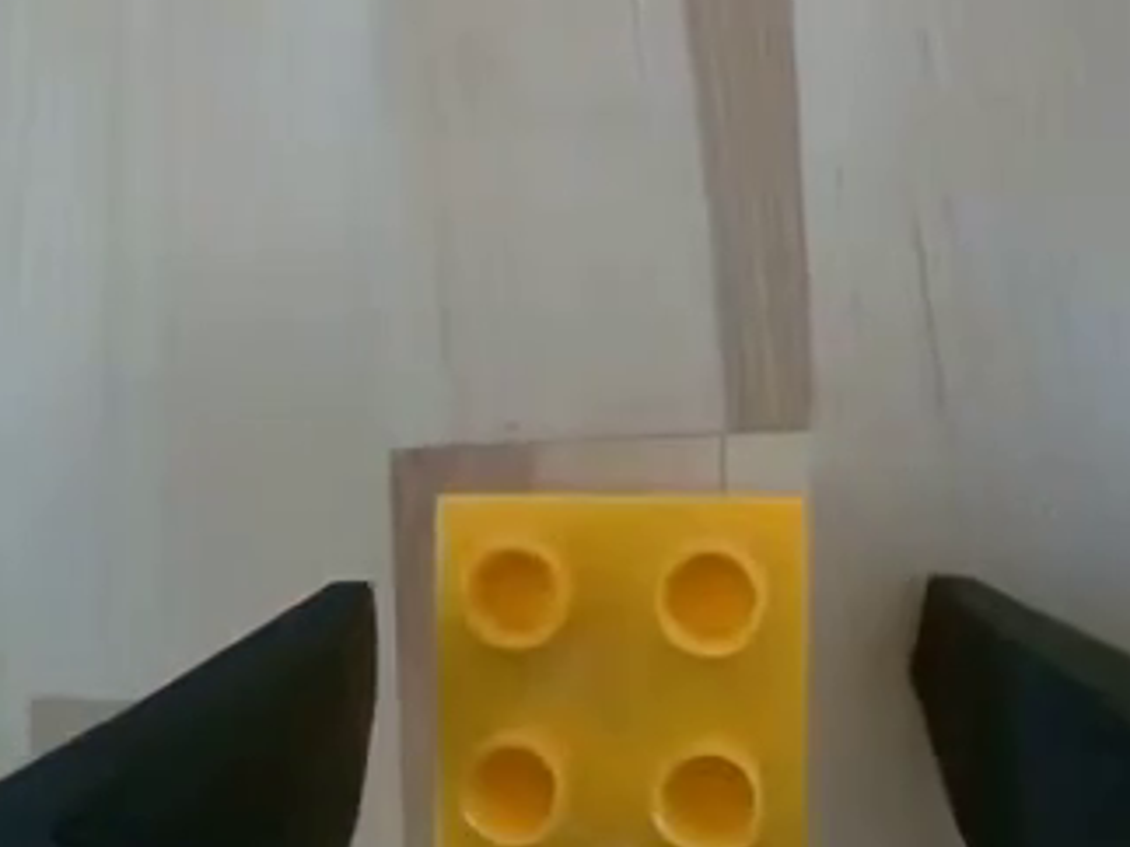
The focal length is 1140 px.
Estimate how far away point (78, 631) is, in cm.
11.3
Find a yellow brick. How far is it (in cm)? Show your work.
Location: (624, 775)
Opposite edges: (439, 778), (806, 778)
Size in the image = 806 - 439 = 367 px
Actual size ~ 2.6 cm
Depth = focal length * actual size / size in the image = 1140 * 2.6 / 367 = 8.1 cm
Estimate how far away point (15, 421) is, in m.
0.11
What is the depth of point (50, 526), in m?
0.11
